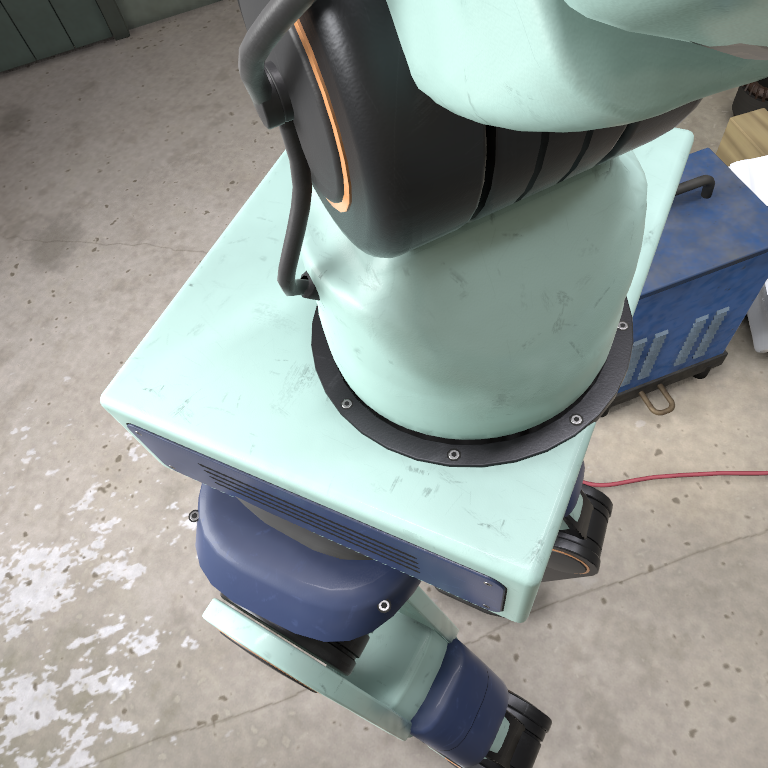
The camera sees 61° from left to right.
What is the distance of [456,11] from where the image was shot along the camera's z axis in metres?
0.101

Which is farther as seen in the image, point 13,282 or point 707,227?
point 13,282

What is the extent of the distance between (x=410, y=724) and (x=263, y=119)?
496 mm

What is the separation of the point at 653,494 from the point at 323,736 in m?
0.780

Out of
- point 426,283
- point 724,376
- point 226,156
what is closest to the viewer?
point 426,283

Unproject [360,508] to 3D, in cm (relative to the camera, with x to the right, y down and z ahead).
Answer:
(-1.0, 5.1, 26.6)

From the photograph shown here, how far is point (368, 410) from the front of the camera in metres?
0.286

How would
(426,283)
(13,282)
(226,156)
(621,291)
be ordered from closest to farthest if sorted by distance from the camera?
(426,283) → (621,291) → (13,282) → (226,156)

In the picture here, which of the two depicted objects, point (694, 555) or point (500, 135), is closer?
point (500, 135)

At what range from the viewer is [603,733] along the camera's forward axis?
1.100 metres

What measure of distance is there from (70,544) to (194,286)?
4.163ft

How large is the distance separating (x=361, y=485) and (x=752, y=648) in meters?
1.170

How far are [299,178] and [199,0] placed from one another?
2.728 m

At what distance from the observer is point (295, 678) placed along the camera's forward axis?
0.411m

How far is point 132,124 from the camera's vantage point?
2.136 meters

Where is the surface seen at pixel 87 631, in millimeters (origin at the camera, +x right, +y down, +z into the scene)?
(-595, 496, 1294)

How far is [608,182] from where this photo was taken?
21.7 centimetres

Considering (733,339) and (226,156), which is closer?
(733,339)

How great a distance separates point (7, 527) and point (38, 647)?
29.2cm

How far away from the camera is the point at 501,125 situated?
0.110 meters

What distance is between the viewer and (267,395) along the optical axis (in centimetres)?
29.8

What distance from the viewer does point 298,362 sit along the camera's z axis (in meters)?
0.306

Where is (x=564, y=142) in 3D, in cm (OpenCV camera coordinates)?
(4.5, -6.1, 16.2)
